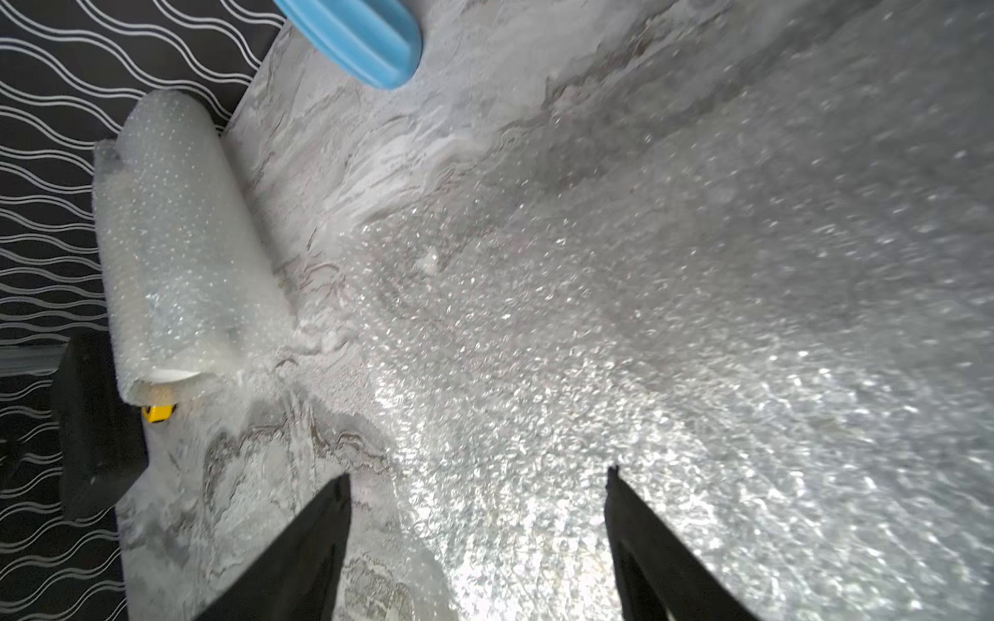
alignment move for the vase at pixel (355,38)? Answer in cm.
Left 8.5 centimetres and up 13.2 centimetres
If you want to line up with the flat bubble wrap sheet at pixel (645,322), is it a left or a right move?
Right
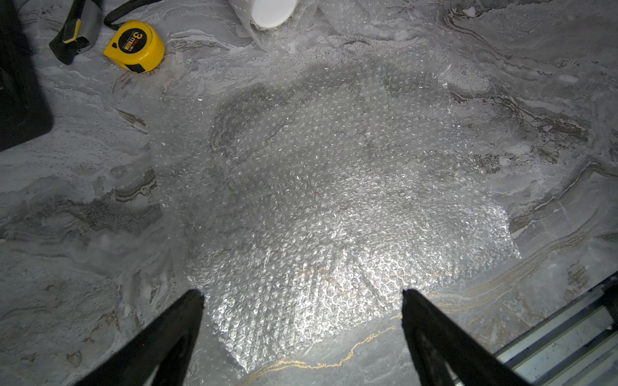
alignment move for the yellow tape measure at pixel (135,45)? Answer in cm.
Left 21.0 centimetres and up 11.1 centimetres
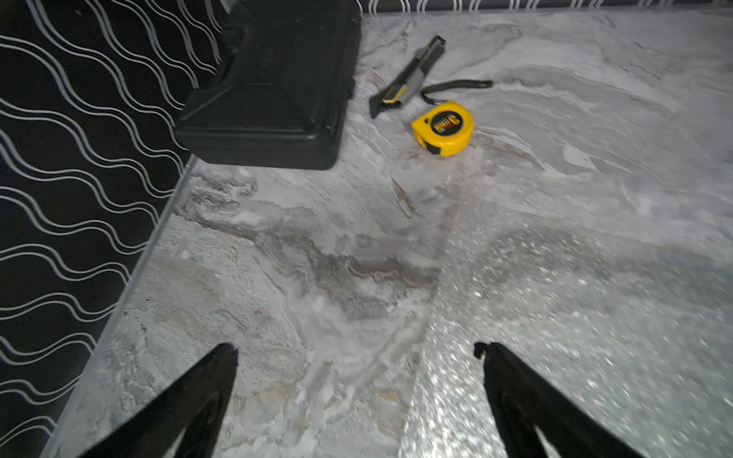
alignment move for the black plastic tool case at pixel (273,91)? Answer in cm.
Left 10.3 centimetres and up 7.6 centimetres
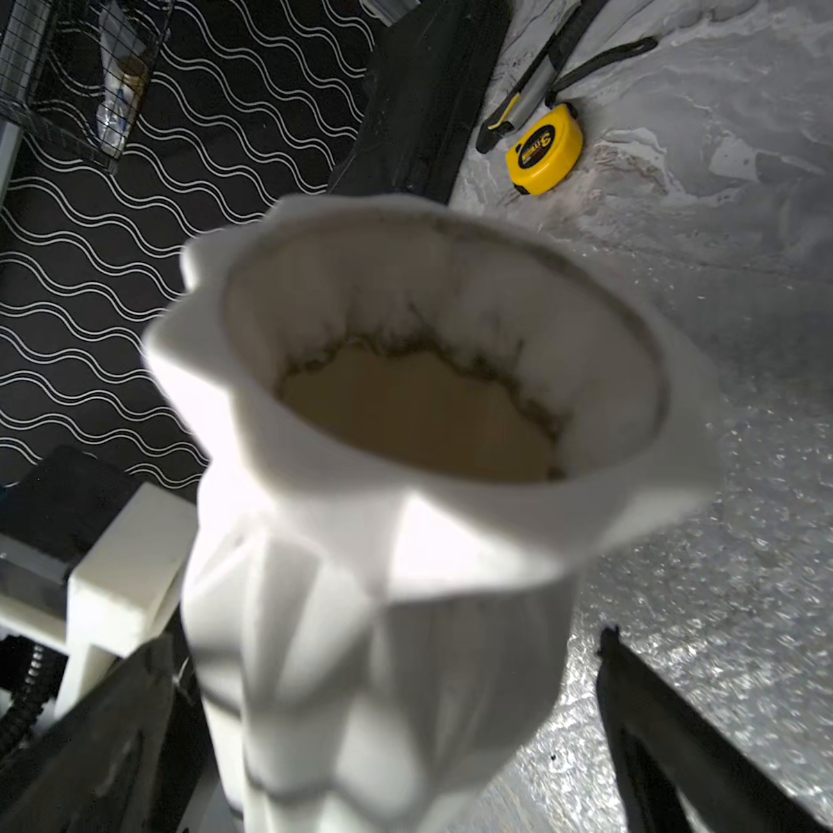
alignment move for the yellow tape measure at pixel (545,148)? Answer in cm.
Right 11.9 centimetres and up 9.6 centimetres
